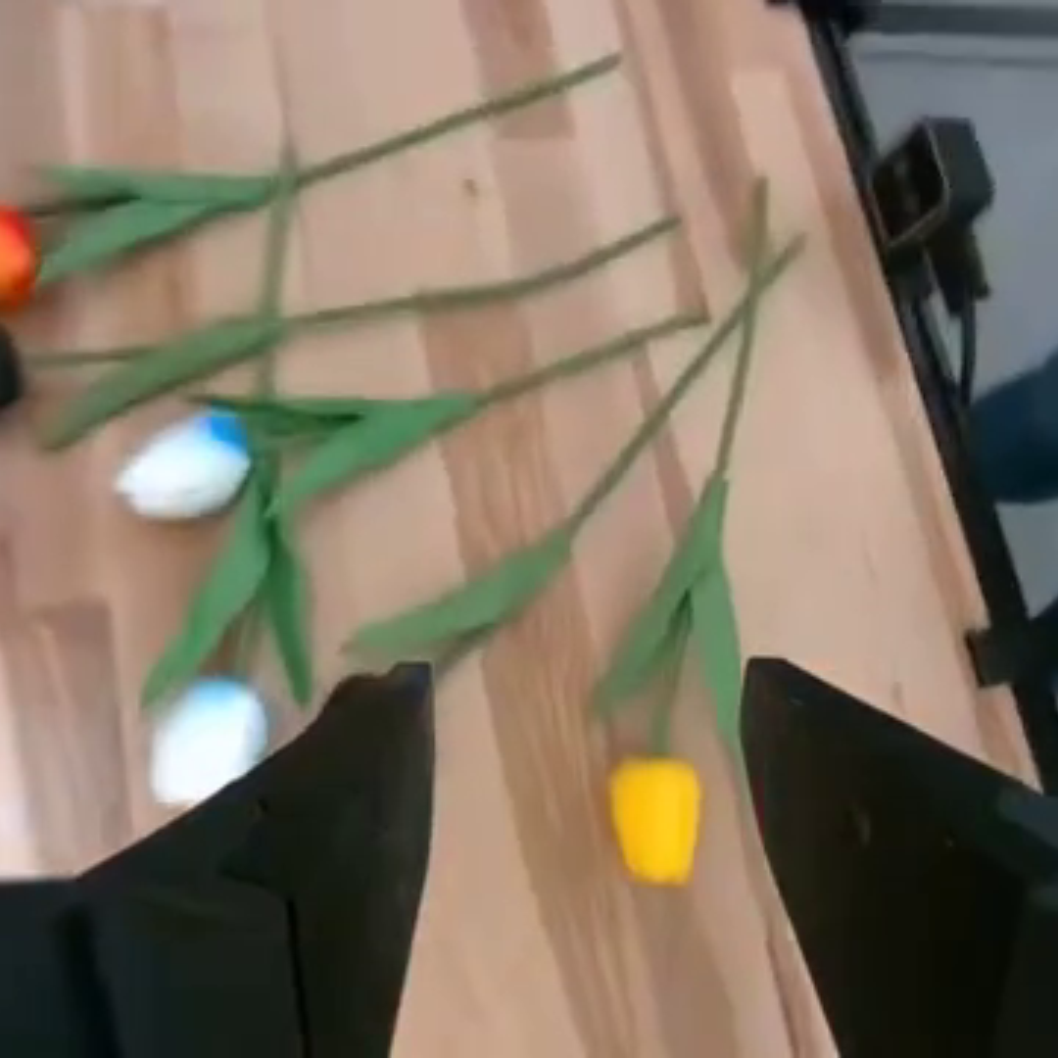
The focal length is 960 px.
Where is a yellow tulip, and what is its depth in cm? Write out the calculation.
Pixel: (653, 815)
Opposite edges: (655, 756), (655, 886)
Span in pixels = 886 − 756 = 130 px
True span ≈ 4.5 cm
Distance from the camera = focal length × true span / span in pixels = 960 × 4.5 / 130 = 33.2 cm
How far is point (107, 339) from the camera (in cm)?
36.9
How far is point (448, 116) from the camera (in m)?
0.433
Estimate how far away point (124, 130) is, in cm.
39.4
